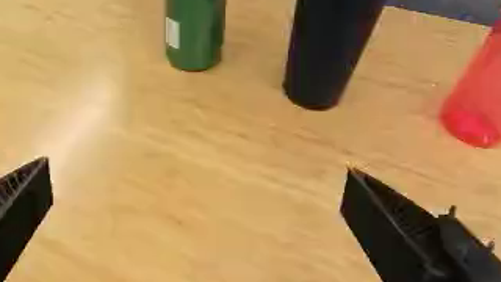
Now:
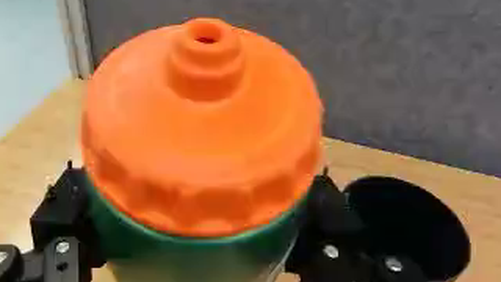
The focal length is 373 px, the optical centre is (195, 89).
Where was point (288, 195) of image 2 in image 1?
moved
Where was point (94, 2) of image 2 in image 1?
out of view
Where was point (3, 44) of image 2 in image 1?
out of view
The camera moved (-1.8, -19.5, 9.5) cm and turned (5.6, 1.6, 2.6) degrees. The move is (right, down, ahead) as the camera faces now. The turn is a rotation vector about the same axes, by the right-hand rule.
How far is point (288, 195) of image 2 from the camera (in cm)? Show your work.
In image 1: it moved, so can't triangulate
Depth by eye ≈ 8.9 cm
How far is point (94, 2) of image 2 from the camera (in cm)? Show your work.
In image 1: out of view, so can't triangulate
Depth by eye ≈ 64.7 cm
